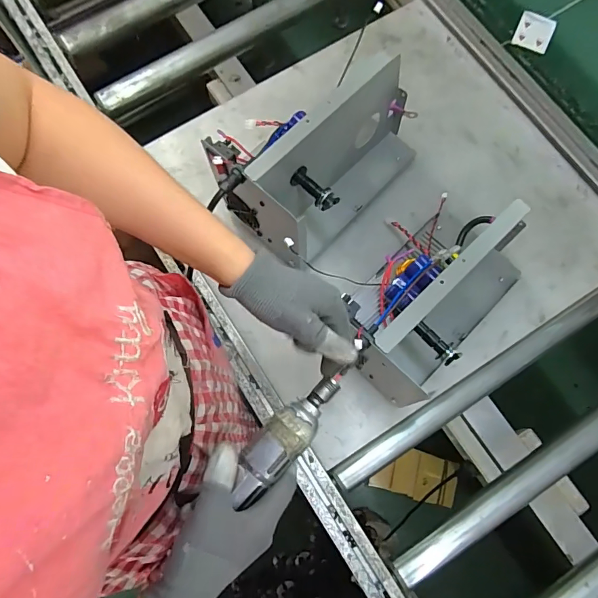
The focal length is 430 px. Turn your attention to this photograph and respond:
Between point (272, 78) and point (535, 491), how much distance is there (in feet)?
2.518

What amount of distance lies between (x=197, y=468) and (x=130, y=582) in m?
0.160

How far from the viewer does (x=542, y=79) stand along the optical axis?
2.467 feet

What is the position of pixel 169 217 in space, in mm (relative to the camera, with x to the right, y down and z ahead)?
(-105, -64, 360)

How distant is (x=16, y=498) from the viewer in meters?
0.182

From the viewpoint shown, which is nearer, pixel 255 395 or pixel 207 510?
pixel 207 510

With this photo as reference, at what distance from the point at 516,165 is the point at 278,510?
0.650 meters

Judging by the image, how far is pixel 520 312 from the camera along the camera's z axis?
63.0cm

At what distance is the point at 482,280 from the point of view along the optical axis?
62.1 centimetres

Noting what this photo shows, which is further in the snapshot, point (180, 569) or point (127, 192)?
point (127, 192)

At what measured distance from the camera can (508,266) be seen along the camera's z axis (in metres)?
0.629

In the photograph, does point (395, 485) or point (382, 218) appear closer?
point (382, 218)

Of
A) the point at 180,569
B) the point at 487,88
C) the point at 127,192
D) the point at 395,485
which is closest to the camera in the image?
the point at 180,569

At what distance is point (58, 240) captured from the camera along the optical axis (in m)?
0.222

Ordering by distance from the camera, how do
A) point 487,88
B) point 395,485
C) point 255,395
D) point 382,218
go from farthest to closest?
point 395,485 → point 487,88 → point 382,218 → point 255,395

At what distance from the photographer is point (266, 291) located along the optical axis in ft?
1.162

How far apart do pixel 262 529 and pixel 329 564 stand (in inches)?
18.32

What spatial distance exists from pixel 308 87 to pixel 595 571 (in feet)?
2.771

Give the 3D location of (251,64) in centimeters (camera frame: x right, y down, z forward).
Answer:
(-10.7, -52.5, 102.8)

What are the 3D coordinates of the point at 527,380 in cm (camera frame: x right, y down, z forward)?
(76.3, 27.8, 138.4)

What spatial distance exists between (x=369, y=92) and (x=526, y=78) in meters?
0.368

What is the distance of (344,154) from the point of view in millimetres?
634

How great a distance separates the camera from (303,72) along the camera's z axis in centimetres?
77.0
